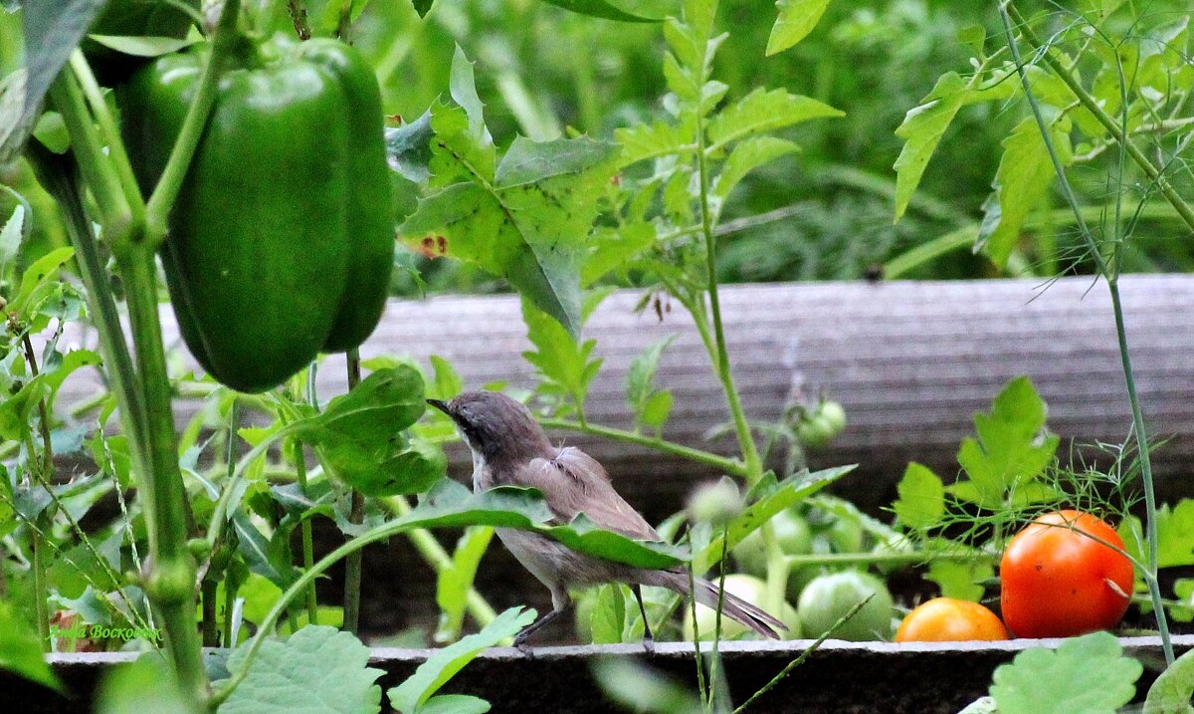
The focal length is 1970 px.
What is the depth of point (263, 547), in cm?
76.1
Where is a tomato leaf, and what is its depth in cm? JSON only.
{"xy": [512, 203], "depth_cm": 76.3}
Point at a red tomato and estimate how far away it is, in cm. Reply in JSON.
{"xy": [1064, 577], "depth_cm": 78.7}
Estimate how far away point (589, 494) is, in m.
0.948
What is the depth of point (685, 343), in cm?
116.3
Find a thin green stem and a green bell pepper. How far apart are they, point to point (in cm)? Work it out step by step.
Thin green stem: pixel (717, 322), depth: about 92.8 cm
Green bell pepper: pixel (270, 204), depth: about 61.5 cm
Gap in the image plane: about 16.2 cm
Depth gap = 92.8 - 61.5 = 31.3 cm
Straight-line distance = sqrt(gap in the image plane^2 + depth gap^2) = sqrt(16.2^2 + 31.3^2) = 35.2 cm
